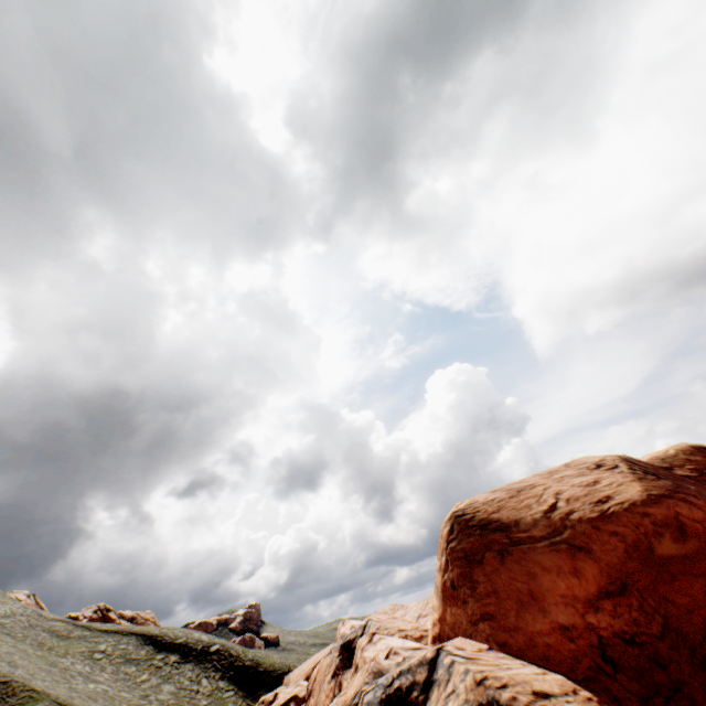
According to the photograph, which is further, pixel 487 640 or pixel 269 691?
pixel 269 691

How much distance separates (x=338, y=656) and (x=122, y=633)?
127 ft

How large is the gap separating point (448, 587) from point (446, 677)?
3792 millimetres

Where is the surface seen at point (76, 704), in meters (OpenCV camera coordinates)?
(-19.00, 24.15, 24.27)

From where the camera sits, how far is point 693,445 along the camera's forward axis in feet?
66.9

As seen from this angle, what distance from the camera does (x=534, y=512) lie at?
13805mm

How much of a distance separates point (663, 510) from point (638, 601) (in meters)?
3.03

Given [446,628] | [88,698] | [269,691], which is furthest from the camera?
[269,691]

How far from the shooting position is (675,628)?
11023mm

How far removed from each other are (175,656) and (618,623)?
5080 centimetres

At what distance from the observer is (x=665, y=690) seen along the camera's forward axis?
33.7ft

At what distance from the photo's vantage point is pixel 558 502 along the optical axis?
45.9 feet

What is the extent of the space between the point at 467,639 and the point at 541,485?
273 inches

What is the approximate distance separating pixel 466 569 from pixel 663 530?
6.70m

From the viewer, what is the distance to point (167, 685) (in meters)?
37.5

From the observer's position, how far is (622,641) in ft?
35.4

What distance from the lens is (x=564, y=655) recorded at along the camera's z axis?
35.1 feet

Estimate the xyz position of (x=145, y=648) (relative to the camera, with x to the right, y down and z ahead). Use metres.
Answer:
(-24.92, 35.37, 42.31)

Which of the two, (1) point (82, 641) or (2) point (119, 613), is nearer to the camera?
(1) point (82, 641)

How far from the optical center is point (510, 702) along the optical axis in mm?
8922

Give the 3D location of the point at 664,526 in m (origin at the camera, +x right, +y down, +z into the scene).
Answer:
(10.32, 5.76, 11.70)

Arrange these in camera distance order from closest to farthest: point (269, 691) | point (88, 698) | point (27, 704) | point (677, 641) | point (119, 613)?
1. point (677, 641)
2. point (27, 704)
3. point (88, 698)
4. point (269, 691)
5. point (119, 613)
